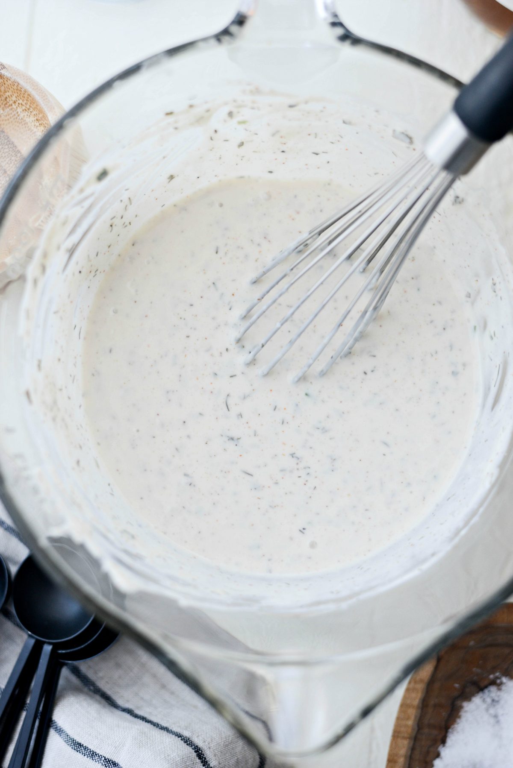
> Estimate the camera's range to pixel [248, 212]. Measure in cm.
34.9 cm from the camera.
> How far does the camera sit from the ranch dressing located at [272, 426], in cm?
Roughly 33.3 cm.
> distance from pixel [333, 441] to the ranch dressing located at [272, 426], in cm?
I get 1.9 cm.
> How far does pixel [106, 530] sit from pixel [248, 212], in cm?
I get 11.1 cm.
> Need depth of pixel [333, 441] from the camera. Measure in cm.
Estimated at 33.2 cm.
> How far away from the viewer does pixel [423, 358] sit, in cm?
Estimated at 34.1 cm.
